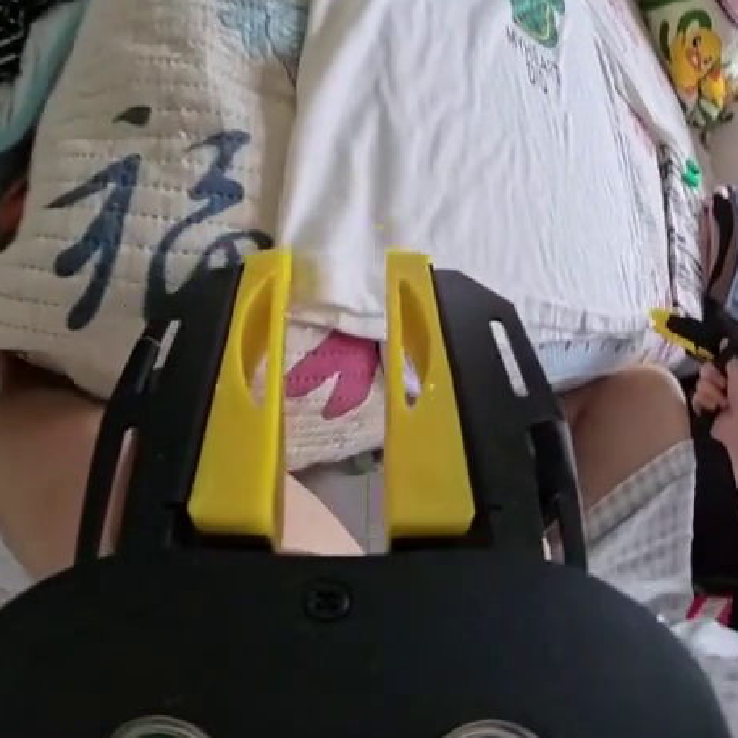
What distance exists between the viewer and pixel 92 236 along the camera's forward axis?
212mm

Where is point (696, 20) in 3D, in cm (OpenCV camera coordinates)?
(145.7, -133.1, 123.0)

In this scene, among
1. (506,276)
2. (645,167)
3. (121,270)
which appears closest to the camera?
(121,270)

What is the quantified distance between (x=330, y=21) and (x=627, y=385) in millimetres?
756

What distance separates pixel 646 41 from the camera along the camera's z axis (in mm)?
1337

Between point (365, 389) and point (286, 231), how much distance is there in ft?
0.419

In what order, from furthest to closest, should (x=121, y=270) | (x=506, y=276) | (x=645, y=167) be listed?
(x=645, y=167) → (x=506, y=276) → (x=121, y=270)

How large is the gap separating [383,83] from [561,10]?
2.086 feet

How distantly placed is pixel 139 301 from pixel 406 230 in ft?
0.609

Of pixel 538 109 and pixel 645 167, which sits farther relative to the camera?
pixel 645 167

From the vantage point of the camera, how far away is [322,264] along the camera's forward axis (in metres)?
0.264

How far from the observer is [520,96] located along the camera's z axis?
406mm

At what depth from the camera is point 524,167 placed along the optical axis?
1.331 ft

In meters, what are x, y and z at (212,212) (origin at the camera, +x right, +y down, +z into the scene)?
(-0.089, -0.086, 0.235)

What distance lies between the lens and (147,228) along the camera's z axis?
0.221 meters

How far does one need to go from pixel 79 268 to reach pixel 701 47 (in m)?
2.273

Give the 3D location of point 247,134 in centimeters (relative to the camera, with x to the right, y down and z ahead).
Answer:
(-7.5, -14.1, 24.5)

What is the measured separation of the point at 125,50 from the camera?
0.220 meters

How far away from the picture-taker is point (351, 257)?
27.9 centimetres

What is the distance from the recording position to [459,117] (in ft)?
1.124

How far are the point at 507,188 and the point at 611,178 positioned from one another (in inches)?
12.41

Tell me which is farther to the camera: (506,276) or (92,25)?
(506,276)

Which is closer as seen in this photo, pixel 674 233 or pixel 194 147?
pixel 194 147
